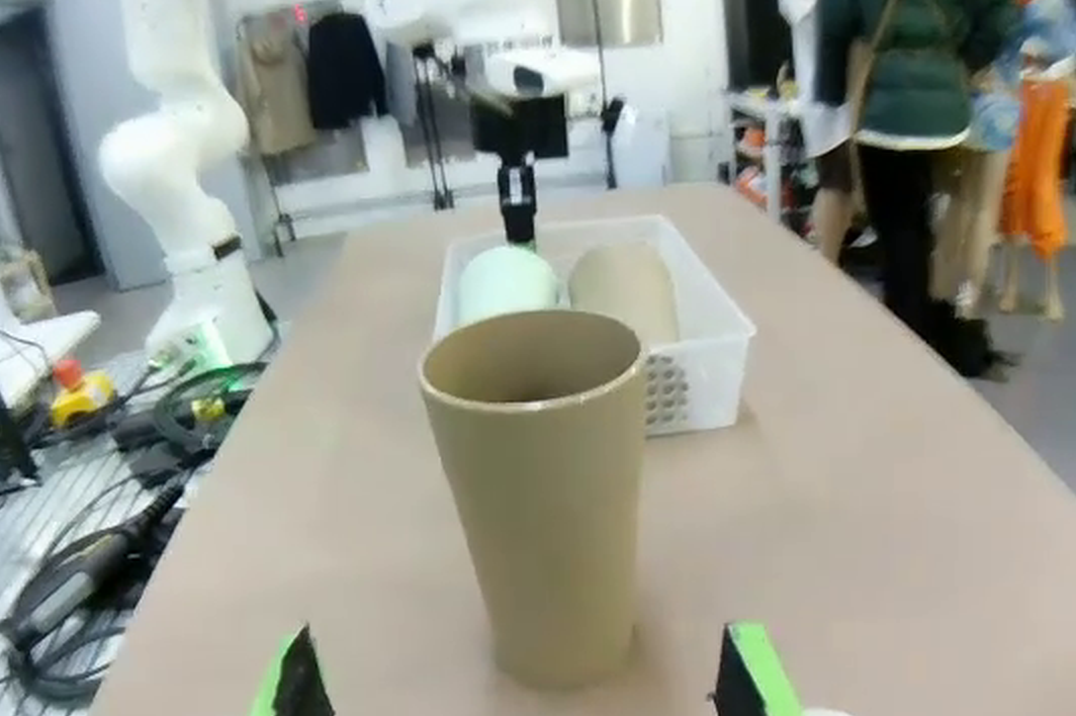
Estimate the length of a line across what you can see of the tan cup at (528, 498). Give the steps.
Physical size ≈ 7.0 cm
Endpoints: (454, 498), (638, 498)
Size in the image = 638 - 454 = 184 px
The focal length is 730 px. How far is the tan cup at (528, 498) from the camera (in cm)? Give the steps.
Depth = focal length · physical size / size in the image = 730 · 7.0 / 184 = 27.8 cm
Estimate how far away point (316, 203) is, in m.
3.991
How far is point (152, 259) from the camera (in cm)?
380.4
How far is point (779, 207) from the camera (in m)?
2.915
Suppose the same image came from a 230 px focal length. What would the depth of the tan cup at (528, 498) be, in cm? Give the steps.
Depth = focal length · physical size / size in the image = 230 · 7.0 / 184 = 8.8 cm
